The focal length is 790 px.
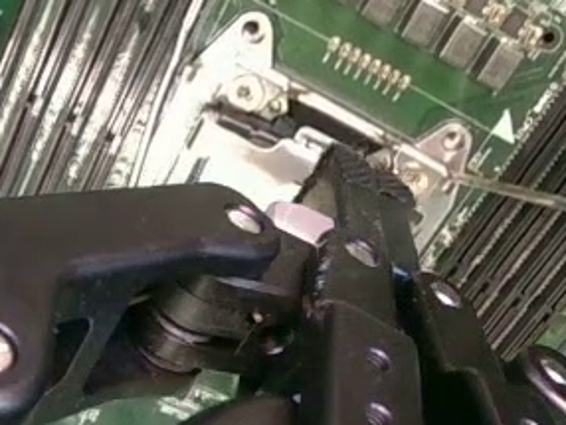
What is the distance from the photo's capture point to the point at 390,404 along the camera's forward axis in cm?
8.4

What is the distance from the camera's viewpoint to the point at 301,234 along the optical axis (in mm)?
131

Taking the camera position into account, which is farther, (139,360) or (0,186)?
(0,186)

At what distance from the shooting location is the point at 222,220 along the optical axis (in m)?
0.11

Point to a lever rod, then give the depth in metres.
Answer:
[561, 202], 0.198 metres

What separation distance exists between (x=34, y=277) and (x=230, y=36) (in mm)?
117

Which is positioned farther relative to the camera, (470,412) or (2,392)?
(470,412)

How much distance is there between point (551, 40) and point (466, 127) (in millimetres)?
28

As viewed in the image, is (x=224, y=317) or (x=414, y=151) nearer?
(x=224, y=317)

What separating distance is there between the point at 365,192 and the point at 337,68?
5.0cm

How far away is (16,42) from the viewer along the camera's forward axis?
0.18 meters

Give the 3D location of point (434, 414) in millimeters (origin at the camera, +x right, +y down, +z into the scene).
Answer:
(20, 27, 104)

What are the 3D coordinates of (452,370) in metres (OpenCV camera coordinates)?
(0.022, 0.021, 0.103)

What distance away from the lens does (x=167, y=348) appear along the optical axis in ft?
0.35

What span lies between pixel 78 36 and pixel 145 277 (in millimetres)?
106

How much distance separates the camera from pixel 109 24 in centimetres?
18.5

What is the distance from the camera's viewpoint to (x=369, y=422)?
8.0cm

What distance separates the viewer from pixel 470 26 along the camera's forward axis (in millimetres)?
177
